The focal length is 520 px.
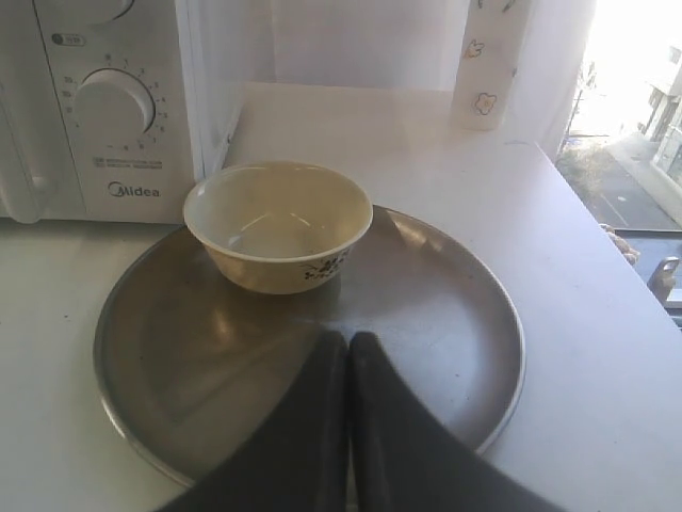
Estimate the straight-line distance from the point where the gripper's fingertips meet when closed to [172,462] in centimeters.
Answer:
15.5

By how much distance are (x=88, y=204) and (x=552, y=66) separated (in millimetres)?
578

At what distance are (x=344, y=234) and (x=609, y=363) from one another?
7.37 inches

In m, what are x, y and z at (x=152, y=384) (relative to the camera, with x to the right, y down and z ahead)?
(-0.099, 0.081, 0.279)

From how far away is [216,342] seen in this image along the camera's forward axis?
31.1cm

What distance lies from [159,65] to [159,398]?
0.652 feet

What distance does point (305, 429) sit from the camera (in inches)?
3.09

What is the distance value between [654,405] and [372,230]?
0.216 m

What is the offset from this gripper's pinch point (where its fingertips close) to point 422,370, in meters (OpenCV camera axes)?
(0.046, 0.048, 0.185)

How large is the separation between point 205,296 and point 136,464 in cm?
11.5

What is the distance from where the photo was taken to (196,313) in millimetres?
329

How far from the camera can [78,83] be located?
33.5 cm

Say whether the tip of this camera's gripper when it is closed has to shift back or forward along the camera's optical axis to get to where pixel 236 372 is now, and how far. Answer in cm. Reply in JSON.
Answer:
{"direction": "forward", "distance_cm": 17.4}

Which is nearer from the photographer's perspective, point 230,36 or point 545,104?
point 230,36

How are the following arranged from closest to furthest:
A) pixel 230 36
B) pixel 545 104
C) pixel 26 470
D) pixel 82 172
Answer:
pixel 26 470 < pixel 82 172 < pixel 230 36 < pixel 545 104

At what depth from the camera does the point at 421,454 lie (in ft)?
0.233

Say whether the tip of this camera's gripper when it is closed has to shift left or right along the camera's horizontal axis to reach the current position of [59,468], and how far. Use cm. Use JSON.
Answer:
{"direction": "left", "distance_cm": 13.3}

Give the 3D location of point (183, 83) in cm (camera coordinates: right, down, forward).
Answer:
(-10.0, -9.4, 33.9)

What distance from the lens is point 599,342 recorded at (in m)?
0.343

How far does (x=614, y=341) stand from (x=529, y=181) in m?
0.220

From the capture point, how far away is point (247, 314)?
1.093ft

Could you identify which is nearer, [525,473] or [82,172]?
[525,473]

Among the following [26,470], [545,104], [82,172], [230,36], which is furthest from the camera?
[545,104]

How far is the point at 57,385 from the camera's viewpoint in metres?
0.287

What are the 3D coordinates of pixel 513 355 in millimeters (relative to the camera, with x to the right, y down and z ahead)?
(102, 73, 310)

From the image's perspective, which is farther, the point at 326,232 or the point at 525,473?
the point at 326,232

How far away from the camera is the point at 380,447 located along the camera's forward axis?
0.240 ft
